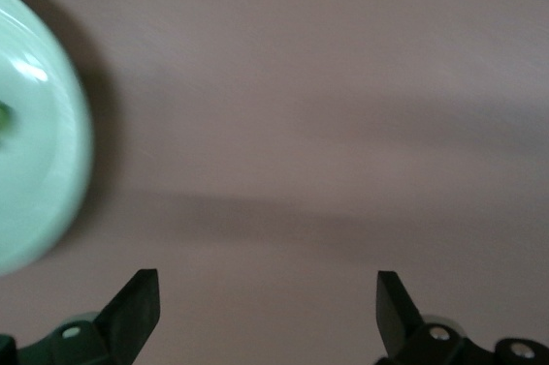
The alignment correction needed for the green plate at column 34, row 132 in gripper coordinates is 0.160 m left and 0.067 m up.
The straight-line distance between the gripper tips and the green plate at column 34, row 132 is 0.195 m.
